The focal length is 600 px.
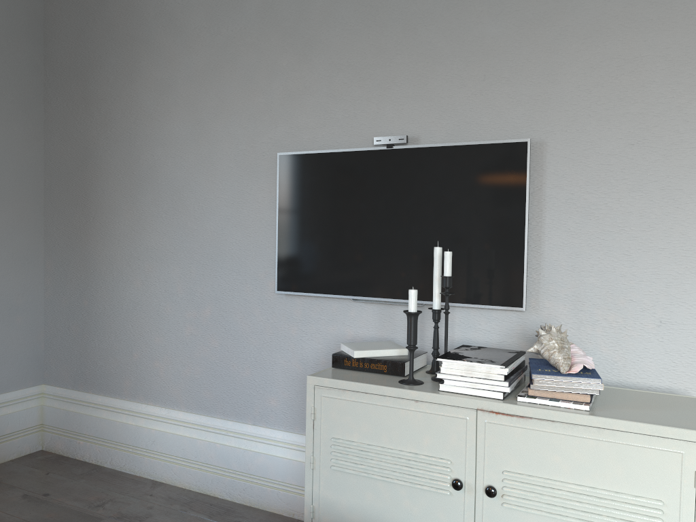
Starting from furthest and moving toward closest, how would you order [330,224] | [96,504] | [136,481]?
[136,481]
[96,504]
[330,224]

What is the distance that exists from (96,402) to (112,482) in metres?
0.45

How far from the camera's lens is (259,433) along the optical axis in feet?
8.86

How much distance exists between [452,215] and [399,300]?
1.29ft

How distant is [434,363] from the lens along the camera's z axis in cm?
207

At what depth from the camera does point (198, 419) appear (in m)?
2.87

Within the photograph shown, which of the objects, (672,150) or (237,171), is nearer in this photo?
(672,150)

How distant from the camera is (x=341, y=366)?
2.10m

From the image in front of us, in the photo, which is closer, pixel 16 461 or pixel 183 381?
pixel 183 381

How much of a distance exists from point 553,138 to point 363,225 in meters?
0.78

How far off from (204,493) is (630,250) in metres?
2.13

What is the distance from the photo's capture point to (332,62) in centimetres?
251

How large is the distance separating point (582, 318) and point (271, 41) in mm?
1724

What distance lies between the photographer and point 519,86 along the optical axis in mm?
2162

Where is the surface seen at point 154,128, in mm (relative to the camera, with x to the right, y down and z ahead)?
(-954, -636, 2973)

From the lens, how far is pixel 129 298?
3078mm

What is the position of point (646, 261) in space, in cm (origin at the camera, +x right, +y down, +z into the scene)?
(99, 1, 199)

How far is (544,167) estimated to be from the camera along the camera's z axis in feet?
6.99

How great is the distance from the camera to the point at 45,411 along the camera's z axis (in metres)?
3.33

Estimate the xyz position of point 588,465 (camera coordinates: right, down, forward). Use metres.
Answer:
(0.64, 0.55, 1.60)

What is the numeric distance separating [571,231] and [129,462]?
7.85ft

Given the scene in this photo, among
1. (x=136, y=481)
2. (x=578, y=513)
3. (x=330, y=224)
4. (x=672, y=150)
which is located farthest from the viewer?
(x=136, y=481)

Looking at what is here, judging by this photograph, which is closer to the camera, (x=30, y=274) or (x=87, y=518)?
(x=87, y=518)
